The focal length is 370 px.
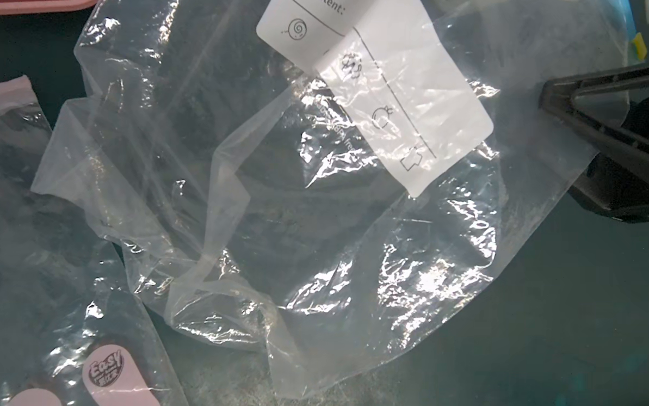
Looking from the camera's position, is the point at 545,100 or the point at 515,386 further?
the point at 515,386

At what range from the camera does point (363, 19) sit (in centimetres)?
17.4

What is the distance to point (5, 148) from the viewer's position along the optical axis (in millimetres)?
199

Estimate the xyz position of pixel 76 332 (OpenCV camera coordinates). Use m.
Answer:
(-0.144, 0.071, 0.202)

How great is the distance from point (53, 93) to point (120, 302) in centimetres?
11.9

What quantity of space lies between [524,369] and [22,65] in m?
0.423

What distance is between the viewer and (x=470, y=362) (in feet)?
0.989

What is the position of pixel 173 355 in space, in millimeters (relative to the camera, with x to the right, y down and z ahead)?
(-95, 90, 220)

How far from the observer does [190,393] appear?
0.727ft

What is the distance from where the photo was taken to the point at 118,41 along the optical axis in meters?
0.216

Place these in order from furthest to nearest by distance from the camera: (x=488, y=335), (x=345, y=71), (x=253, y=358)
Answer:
1. (x=488, y=335)
2. (x=253, y=358)
3. (x=345, y=71)

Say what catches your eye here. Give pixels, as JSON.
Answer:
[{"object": "clear zipper bag", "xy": [304, 213]}]

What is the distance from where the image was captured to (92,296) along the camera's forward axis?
207 mm

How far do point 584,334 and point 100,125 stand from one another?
436mm

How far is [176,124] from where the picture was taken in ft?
0.760

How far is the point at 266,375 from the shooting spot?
0.239m

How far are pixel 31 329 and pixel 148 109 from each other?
0.136 m

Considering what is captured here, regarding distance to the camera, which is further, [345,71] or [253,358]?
[253,358]
